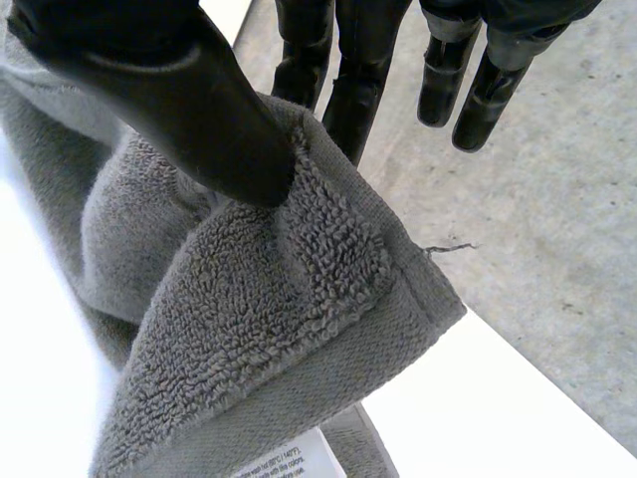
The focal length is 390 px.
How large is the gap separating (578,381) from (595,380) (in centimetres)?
2.2

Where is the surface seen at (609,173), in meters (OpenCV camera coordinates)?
(0.423, -0.089, 0.558)

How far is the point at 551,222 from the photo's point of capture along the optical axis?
0.605 m

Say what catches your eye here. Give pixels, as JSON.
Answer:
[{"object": "care label", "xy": [289, 459]}]

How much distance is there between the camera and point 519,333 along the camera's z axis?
638 mm

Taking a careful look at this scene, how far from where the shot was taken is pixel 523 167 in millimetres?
629

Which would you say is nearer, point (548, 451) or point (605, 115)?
point (548, 451)

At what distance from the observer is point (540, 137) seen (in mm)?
612

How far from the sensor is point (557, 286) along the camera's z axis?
602 millimetres

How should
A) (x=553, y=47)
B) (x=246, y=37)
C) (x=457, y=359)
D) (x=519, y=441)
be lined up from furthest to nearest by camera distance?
(x=246, y=37)
(x=553, y=47)
(x=457, y=359)
(x=519, y=441)

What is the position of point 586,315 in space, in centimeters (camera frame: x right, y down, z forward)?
(40.5, 11.8, 57.9)

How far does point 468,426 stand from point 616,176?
0.418m

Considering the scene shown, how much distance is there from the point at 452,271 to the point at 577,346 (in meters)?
0.217

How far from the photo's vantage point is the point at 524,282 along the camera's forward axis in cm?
63.1

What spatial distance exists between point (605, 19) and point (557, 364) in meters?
0.515

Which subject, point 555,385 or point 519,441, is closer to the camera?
point 519,441

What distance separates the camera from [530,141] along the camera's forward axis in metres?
0.622

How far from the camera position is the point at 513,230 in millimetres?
640
